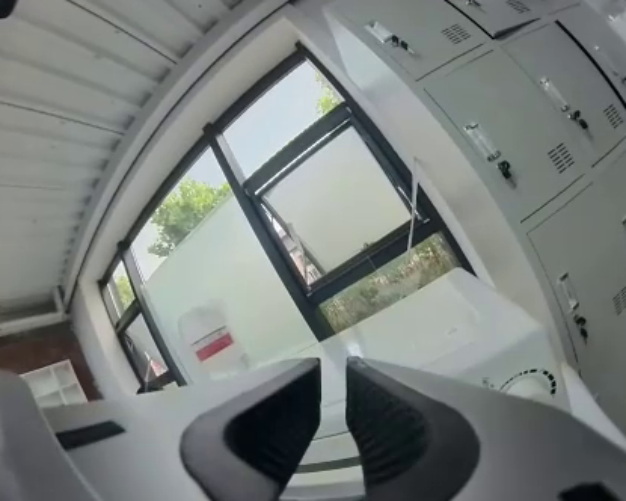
Q: The oven seen at column 463, row 332 is how far from the camera?
A: 17.8 cm
Q: The point at column 205, row 177 is how far from the camera?
A: 177.8 cm
Q: The point at column 371, row 249 is how far from the camera?
A: 128.8 cm
Q: The point at column 199, row 341 is how far from the camera?
A: 106.0 cm
Q: The point at column 415, row 89 is how far from the camera?
A: 48.6 cm
Q: The point at column 490, row 346 is how far from the camera?
A: 13.3 cm
Q: Is the point at column 371, row 299 less than 90 cm out from the lens?
A: no
Q: If you stretched a string from the oven seen at column 463, row 332 straight to the point at column 371, row 249, how long would it be?
A: 113.2 cm
